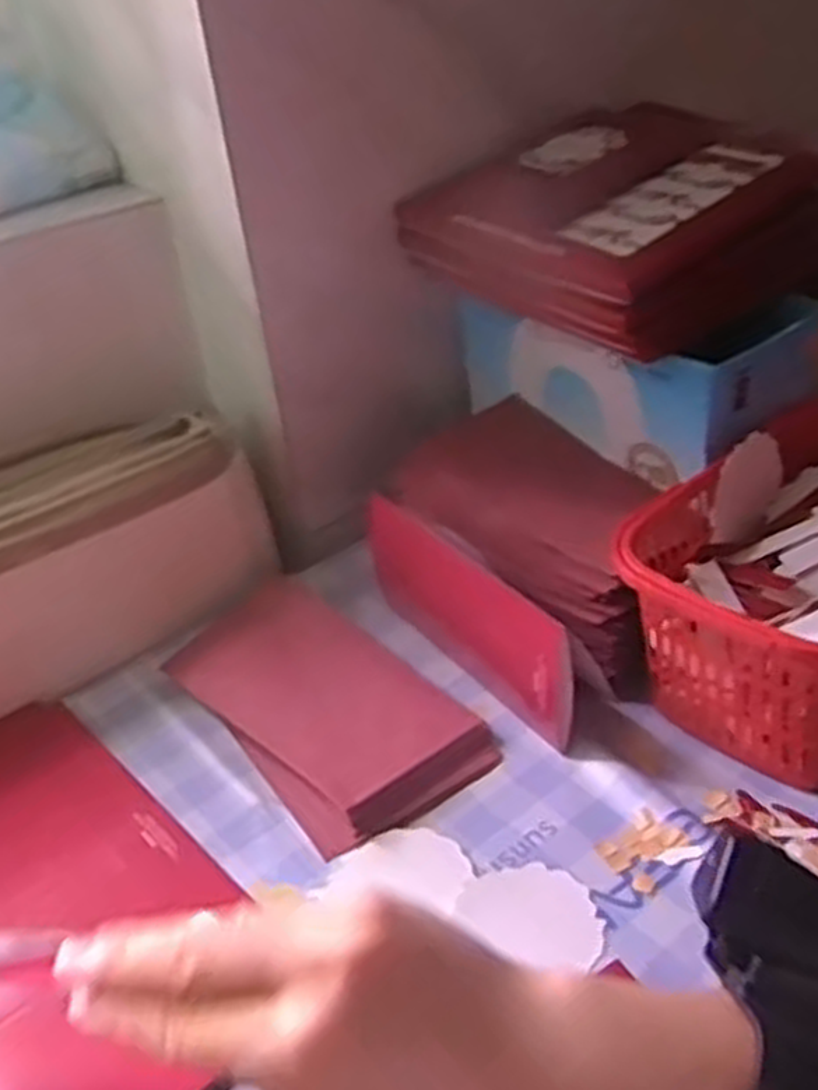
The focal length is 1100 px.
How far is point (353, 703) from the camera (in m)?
0.602
